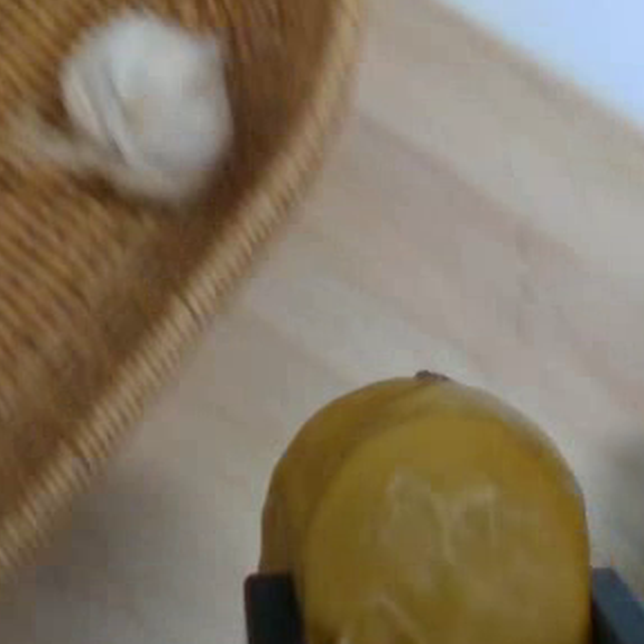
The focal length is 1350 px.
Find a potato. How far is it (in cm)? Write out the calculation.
Location: (452, 609)
Endpoints: (304, 623), (589, 607)
Size in pixels = √((589 − 304)² + (623 − 607)²) = 285 px
True size ≈ 3.7 cm
Depth = focal length × true size / size in pixels = 1350 × 3.7 / 285 = 17.5 cm
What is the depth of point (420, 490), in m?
0.174
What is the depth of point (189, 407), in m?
0.399
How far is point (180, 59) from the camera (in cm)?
38.0
